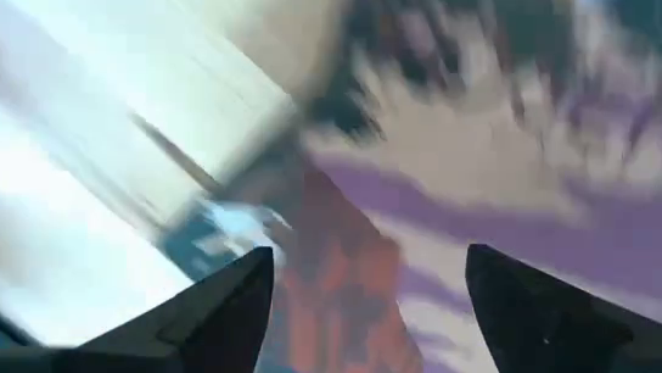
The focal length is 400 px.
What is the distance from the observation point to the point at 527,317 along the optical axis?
0.253 ft

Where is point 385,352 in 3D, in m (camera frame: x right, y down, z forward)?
(0.022, 0.069, 0.161)

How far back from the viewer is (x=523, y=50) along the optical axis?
0.382ft

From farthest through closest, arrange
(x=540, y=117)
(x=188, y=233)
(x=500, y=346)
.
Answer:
(x=188, y=233)
(x=540, y=117)
(x=500, y=346)

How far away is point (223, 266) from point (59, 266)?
84 millimetres

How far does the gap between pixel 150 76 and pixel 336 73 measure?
6.8 cm

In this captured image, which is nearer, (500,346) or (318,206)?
(500,346)

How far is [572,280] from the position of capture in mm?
131

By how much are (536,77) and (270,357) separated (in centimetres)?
15.3

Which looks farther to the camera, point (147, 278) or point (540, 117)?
point (147, 278)

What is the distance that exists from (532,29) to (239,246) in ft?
0.418

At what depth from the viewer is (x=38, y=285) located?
190 millimetres

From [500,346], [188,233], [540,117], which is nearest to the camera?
[500,346]

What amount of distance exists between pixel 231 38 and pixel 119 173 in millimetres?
73

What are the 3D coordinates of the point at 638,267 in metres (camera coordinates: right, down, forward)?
(0.100, 0.026, 0.125)

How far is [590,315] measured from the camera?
6.4 cm

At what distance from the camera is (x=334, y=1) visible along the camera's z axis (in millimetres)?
124

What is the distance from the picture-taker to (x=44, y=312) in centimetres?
19.5

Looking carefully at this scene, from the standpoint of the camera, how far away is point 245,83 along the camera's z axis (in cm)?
13.8

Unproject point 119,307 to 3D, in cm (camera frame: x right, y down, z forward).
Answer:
(-10.0, 5.7, 18.5)

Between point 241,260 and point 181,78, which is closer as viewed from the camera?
point 241,260

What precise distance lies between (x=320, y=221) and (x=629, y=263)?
10.5 cm

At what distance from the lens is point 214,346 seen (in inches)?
2.53
